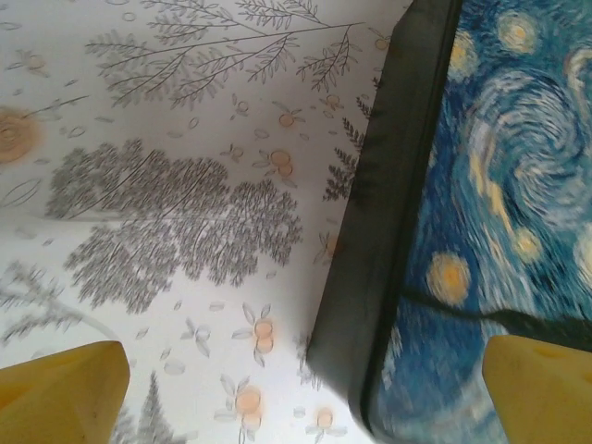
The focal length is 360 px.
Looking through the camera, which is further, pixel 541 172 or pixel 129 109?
pixel 129 109

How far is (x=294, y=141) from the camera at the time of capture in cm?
21.5

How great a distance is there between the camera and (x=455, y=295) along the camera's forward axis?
0.127 meters

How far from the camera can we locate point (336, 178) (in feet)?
0.714

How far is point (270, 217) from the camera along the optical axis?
0.671 ft

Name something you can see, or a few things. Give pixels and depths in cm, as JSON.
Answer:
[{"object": "tabletop", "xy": [166, 111], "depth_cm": 20.1}]

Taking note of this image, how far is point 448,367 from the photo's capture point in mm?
122

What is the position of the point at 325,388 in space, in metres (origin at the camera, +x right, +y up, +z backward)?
(0.014, -0.090, -0.195)

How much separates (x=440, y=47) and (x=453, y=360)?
0.121 m

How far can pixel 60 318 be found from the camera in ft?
0.569

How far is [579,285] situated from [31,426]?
174 mm

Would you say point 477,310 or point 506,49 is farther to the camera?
point 506,49

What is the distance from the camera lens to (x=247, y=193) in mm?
204

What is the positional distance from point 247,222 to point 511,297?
131 millimetres

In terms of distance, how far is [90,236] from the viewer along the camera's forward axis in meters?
0.182

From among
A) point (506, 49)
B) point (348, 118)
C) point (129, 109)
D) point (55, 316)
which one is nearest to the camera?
point (506, 49)

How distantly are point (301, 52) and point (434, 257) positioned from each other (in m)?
0.162

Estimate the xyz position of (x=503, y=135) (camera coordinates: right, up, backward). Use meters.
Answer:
(0.082, 0.035, -0.143)
